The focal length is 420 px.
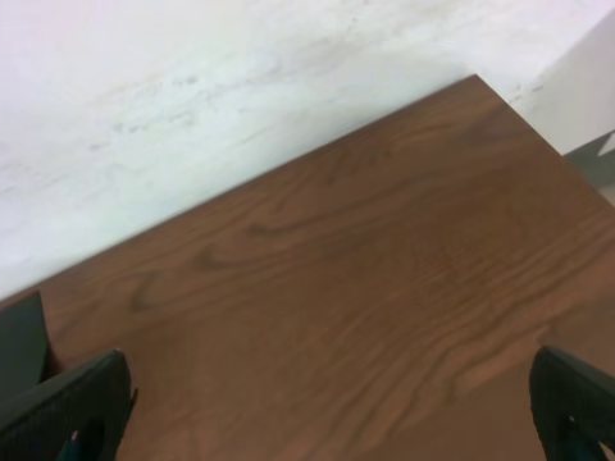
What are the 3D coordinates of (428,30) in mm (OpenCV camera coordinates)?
(151, -250, 508)

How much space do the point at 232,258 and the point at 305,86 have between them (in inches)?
8.91

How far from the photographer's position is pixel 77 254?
0.560 meters

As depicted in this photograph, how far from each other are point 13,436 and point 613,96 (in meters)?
1.070

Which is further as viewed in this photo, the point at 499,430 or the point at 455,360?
the point at 455,360

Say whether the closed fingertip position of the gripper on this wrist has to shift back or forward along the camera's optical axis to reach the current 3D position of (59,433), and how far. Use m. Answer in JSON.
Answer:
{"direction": "back", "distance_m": 0.020}

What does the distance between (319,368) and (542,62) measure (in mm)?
593

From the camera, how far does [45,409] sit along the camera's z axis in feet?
0.235

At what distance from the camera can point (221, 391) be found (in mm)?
443

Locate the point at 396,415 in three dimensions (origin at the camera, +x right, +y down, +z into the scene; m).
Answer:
(0.088, 0.181, 0.402)

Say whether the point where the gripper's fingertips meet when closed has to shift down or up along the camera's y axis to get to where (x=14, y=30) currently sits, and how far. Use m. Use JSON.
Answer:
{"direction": "up", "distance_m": 0.197}

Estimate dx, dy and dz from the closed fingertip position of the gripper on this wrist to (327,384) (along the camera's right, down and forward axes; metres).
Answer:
(0.017, 0.124, 0.332)

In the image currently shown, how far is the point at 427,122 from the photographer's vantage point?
563 mm

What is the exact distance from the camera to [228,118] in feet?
1.620

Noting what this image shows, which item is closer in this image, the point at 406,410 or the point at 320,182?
the point at 406,410

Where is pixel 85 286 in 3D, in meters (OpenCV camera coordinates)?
(-0.278, 0.070, 0.531)

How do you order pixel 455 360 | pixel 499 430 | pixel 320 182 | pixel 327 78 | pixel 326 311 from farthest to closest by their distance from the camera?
pixel 320 182 > pixel 327 78 > pixel 326 311 > pixel 455 360 > pixel 499 430

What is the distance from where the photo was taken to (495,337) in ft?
1.375

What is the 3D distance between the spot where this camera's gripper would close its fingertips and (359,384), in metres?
0.352

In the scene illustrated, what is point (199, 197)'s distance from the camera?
22.59 inches

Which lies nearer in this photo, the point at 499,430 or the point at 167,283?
the point at 499,430

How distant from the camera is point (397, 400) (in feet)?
1.338

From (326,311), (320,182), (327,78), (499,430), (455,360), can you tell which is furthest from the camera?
(320,182)

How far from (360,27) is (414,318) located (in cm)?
33.0

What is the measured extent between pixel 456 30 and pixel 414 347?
1.314 feet

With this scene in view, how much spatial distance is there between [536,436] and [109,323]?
470 millimetres

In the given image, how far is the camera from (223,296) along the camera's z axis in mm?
493
